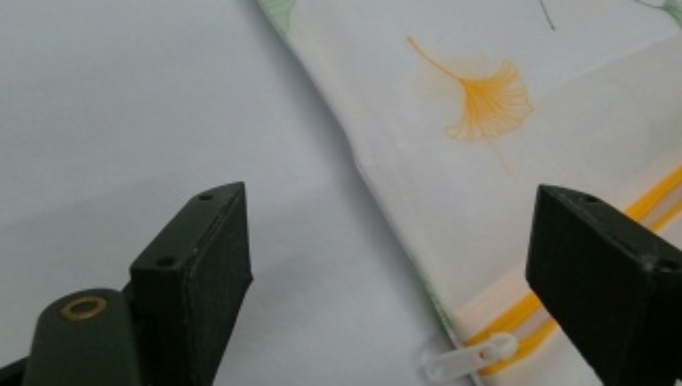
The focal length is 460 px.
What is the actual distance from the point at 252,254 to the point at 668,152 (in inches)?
8.01

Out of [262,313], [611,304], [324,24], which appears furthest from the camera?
[324,24]

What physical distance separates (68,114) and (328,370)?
4.63 inches

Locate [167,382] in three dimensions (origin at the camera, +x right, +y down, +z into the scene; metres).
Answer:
(-0.028, 0.031, 0.073)

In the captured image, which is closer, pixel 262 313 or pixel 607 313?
pixel 607 313

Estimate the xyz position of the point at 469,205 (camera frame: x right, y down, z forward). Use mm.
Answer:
(50, 5, 176)

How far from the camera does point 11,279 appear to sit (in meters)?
0.127

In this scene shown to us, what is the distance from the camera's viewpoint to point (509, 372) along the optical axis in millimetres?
151

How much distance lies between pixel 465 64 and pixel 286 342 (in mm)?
144

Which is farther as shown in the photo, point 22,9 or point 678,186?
point 678,186

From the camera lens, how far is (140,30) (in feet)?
0.561

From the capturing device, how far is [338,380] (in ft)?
0.454

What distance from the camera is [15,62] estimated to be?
0.154m

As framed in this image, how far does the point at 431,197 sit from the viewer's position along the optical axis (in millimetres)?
173

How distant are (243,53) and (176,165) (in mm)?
54

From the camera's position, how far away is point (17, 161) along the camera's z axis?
0.463 ft

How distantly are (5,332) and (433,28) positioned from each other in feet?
0.641

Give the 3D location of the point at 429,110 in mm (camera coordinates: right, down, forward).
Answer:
(37, -34, 191)

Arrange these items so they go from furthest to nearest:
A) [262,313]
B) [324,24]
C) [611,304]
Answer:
1. [324,24]
2. [262,313]
3. [611,304]

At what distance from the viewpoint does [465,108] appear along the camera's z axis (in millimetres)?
196

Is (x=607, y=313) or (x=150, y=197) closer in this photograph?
(x=607, y=313)

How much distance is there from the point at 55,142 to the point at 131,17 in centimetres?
5.7

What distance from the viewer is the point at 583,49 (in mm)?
234
